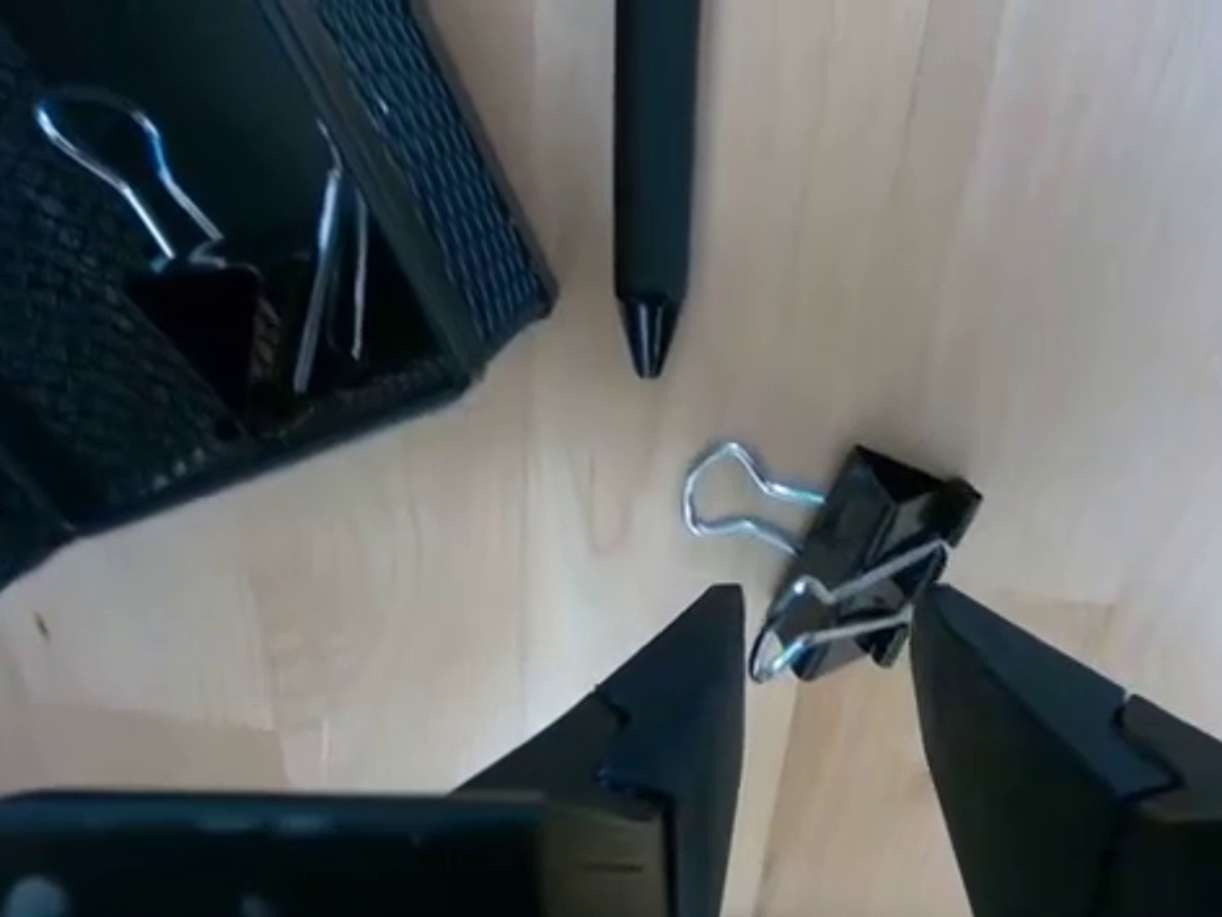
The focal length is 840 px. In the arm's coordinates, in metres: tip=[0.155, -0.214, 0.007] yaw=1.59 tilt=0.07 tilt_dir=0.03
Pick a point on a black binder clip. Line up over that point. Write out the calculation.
Black binder clip: pixel (891, 514)
Spot straight below the gripper: (798, 559)
Offset right in the image ≈ 0.012 m
Offset up in the image ≈ 0.010 m
Image right, in the arm's axes = (cos(yaw), sin(yaw)) = (cos(1.59), sin(1.59)) = (-0.019, 1.000)
Image up, in the arm's axes = (-sin(yaw), cos(yaw)) = (-1.000, -0.019)
Move = offset right × image right + offset up × image up = 0.012 × (-0.019, 1.000) + 0.010 × (-1.000, -0.019) = (-0.010, 0.012) m
Goal = tip + move = (0.155, -0.214) + (-0.010, 0.012) = (0.145, -0.202) m
Length of the move = √((-0.010)² + 0.012²) = 0.016 m
Lined up already (within 0.02 m)? 0.016 < 0.02, so yes
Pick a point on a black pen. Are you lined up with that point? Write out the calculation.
Black pen: pixel (656, 42)
Spot straight below the gripper: (798, 559)
Offset right in the image ≈ -0.018 m
Offset up in the image ≈ 0.068 m
Image right, in the arm's axes = (cos(yaw), sin(yaw)) = (cos(1.59), sin(1.59)) = (-0.019, 1.000)
Image up, in the arm's axes = (-sin(yaw), cos(yaw)) = (-1.000, -0.019)
Move = offset right × image right + offset up × image up = -0.018 × (-0.019, 1.000) + 0.068 × (-1.000, -0.019) = (-0.068, -0.019) m
Goal = tip + move = (0.155, -0.214) + (-0.068, -0.019) = (0.087, -0.233) m
Length of the move = √((-0.068)² + (-0.019)²) = 0.071 m
Lined up (within 0.02 m)? 0.071 ≥ 0.02, so no
